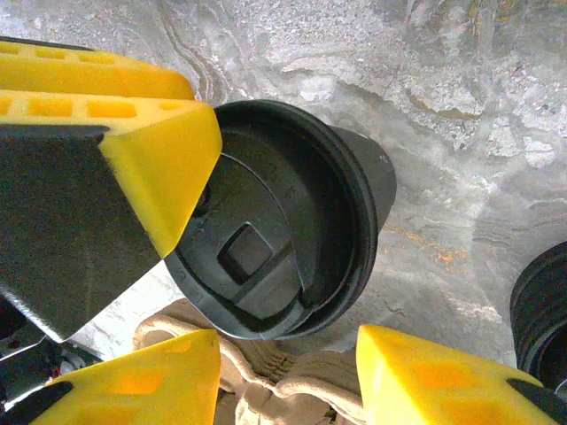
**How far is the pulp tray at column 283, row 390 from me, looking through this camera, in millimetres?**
Maybe 191 mm.

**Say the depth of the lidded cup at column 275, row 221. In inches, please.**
4.0 in, roughly.

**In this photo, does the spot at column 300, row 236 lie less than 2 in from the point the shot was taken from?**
No.

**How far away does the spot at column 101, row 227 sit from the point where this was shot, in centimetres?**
Somewhere near 7.5 cm.

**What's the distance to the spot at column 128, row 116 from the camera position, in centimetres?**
Roughly 8.4 cm from the viewpoint.

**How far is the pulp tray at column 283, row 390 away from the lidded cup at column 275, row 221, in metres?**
That's roughly 0.131 m.

